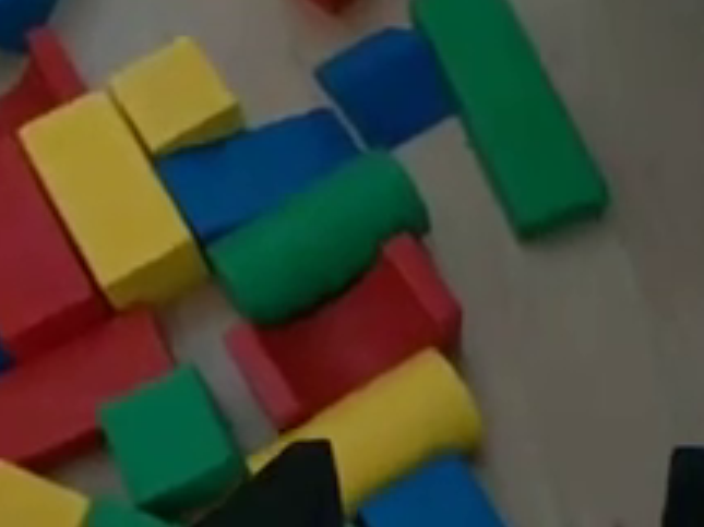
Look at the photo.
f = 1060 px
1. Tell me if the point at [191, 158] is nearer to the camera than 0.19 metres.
no
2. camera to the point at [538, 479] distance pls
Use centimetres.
29.5 centimetres
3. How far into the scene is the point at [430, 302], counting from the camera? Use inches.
11.4 inches
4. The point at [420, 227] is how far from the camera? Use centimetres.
31.4 centimetres
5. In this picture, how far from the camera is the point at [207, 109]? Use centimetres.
32.4 centimetres
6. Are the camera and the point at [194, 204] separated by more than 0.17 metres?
yes
